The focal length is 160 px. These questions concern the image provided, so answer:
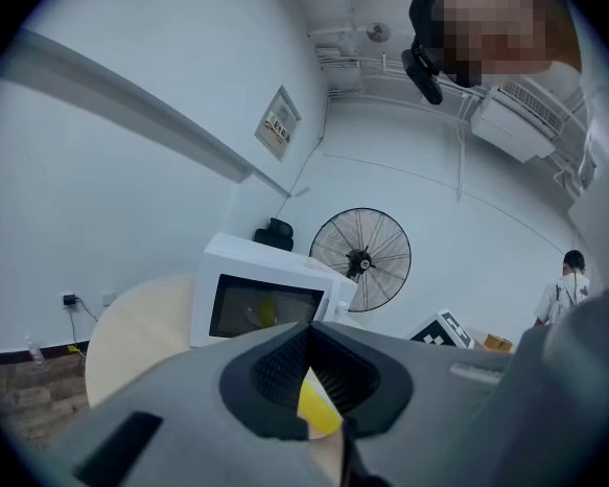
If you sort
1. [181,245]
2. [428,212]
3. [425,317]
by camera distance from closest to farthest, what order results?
[181,245] → [425,317] → [428,212]

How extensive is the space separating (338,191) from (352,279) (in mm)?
993

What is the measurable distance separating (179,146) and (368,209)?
4.261 feet

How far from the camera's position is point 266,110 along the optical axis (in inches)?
41.19

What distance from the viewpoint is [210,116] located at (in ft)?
2.259

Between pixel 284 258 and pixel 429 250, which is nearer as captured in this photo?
pixel 284 258

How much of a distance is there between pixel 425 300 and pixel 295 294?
4.938 feet

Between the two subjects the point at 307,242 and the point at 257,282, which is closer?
the point at 257,282

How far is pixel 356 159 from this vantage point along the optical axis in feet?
5.400

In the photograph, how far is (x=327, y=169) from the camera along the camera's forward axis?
175.3 cm

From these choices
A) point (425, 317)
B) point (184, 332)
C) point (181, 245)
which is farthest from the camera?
point (425, 317)

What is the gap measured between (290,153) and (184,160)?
1.045 metres

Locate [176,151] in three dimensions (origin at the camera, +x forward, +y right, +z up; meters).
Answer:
(0.713, -0.771, 0.561)

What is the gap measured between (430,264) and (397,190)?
2.681ft

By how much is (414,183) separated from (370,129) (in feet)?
2.876

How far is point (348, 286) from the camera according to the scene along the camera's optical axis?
1.500 feet

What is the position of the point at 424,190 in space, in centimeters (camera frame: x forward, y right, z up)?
(135.6, 123.9, 55.1)

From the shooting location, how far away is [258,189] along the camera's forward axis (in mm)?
1381

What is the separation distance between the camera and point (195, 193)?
37.35 inches

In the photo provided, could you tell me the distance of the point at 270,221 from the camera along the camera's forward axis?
166.9 cm

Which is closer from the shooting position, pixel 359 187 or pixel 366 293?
pixel 366 293

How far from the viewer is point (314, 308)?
42.1cm

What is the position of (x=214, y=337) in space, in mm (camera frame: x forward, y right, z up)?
(310, -213, -221)
